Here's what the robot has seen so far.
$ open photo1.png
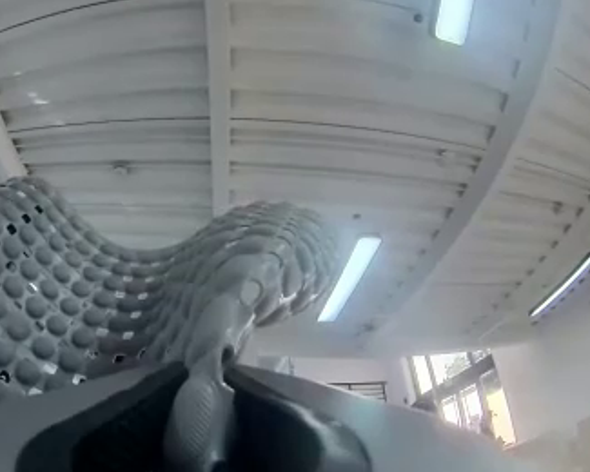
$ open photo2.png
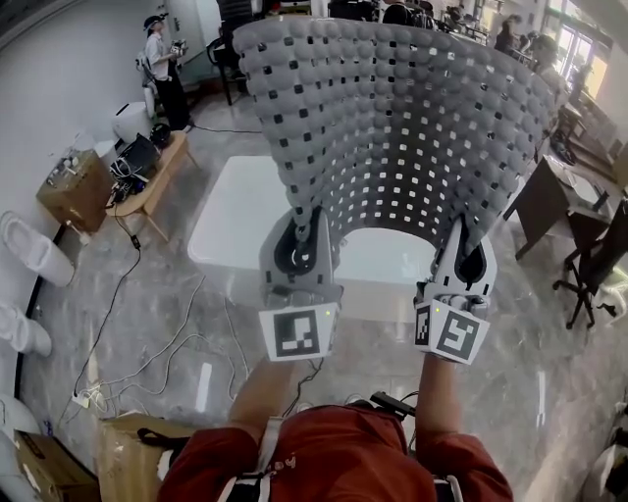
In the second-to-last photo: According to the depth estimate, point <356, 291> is 2.90 m from the camera.
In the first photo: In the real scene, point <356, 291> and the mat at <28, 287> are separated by 2.94 m, point to point.
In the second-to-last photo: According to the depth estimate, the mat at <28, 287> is 0.13 m from the camera.
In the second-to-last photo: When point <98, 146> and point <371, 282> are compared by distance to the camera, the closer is point <98, 146>.
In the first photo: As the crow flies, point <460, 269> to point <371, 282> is 0.96 m.
